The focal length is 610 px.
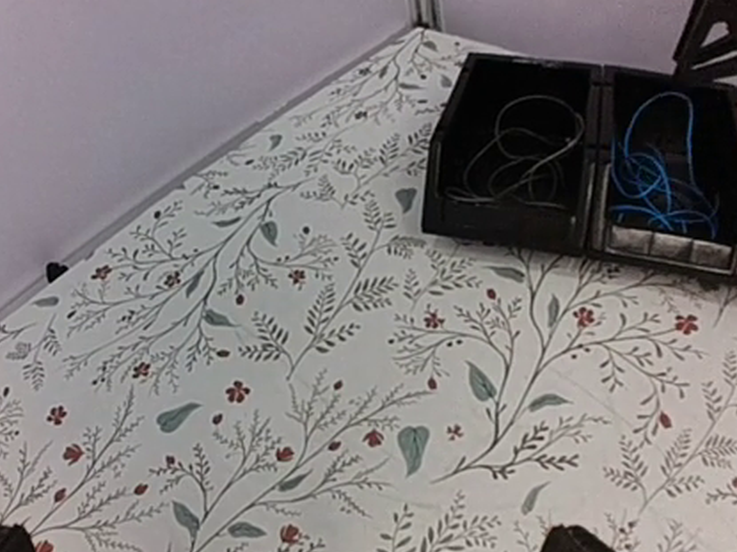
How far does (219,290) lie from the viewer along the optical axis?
46.3 cm

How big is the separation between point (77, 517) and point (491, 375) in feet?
0.934

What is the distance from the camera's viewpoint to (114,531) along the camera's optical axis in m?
0.333

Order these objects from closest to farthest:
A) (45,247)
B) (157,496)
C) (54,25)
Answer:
(157,496) → (54,25) → (45,247)

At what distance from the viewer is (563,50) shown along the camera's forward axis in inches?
26.74

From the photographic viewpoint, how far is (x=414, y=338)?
41.0 centimetres

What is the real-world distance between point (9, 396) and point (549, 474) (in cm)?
39.7

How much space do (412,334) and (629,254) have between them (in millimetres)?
161

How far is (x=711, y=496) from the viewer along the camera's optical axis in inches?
11.98

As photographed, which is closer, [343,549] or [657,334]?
[343,549]

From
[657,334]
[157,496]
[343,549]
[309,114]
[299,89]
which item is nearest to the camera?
[343,549]

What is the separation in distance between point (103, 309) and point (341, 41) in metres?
0.429

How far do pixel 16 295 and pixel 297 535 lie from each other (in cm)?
35.5

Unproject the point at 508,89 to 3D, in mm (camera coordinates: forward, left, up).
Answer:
(511, -127, 163)

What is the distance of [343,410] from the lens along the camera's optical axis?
37.9cm

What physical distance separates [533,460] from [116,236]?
407mm

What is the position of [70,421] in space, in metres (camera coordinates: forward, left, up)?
(0.393, 0.214, -0.108)

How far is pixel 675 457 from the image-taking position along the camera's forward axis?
325mm

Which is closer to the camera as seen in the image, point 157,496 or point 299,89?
point 157,496

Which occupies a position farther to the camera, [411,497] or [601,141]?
[601,141]

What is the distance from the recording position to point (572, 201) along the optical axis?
0.449 m

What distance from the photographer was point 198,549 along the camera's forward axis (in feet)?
1.061

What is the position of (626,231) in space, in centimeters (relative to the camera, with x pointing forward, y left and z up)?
(39.1, -17.7, 2.9)
